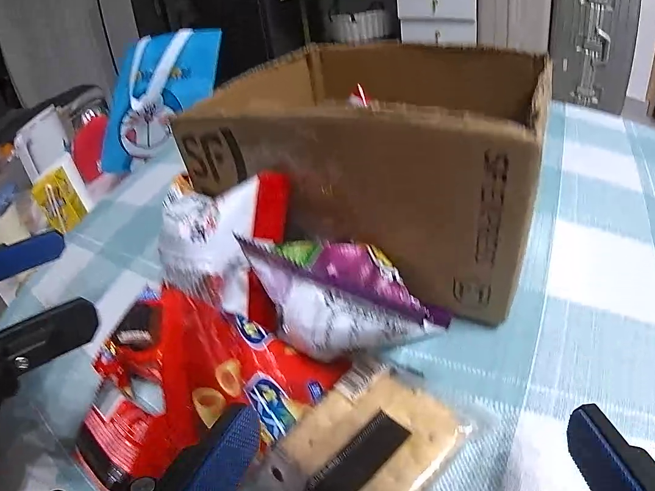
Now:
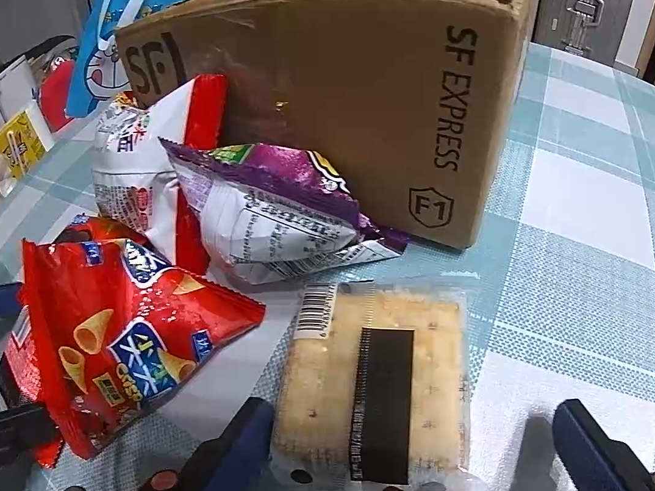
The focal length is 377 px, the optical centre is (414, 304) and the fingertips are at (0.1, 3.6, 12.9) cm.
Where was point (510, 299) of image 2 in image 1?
[539, 364]
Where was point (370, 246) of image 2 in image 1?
[421, 325]
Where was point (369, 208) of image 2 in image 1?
[418, 290]
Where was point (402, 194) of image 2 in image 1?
[447, 281]
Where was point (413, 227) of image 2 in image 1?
[456, 306]
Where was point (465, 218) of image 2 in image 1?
[500, 301]
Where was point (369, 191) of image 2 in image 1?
[418, 277]
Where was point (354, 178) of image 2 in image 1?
[405, 266]
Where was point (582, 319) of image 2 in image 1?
[600, 376]
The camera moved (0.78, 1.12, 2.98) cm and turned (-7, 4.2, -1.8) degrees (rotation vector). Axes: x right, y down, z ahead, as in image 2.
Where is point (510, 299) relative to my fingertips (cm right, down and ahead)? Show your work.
Same point in image 1: (539, 364)
Lens distortion: too large to triangulate
Depth by eye ≈ 14.7 cm
Right of the camera = (x − centre x) × depth / focal length = (510 − 414) × 14.7 / 377 = 3.7 cm
Down from the camera = (y − centre y) × depth / focal length = (299 − 304) × 14.7 / 377 = -0.2 cm
Offset = (right, down, depth) − fingertips = (3.7, -0.2, 14.7) − (0.1, 3.6, 12.9) = (3.6, -3.8, 1.8) cm
Is that point where the fingertips would close? no
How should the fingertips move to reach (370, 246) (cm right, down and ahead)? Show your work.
Same point in image 1: (421, 325)
Lens distortion: small
Without the rotation = (421, 325) rotated by (7, -4.2, 1.8) degrees = (393, 279)
Shift in y = 279 − 246 = 33 px
Pixels from centre = 279 − 304 = -25 px
Depth = (focal length × move down − pixels from centre × move ahead) / shift = (377 × 1.12 − (-25) × 2.98) / 33 = (422.24 − (-74.5)) / 33 = 496.74 / 33 = 15.1 cm
Right of the camera = (x − centre x) × depth / focal length = (370 − 414) × 15.1 / 377 = -1.8 cm
Down from the camera = (y − centre y) × depth / focal length = (246 − 304) × 15.1 / 377 = -2.3 cm
Offset = (right, down, depth) − fingertips = (-1.8, -2.3, 15.1) − (0.1, 3.6, 12.9) = (-1.9, -5.9, 2.2) cm
Is that point where the fingertips would close? no
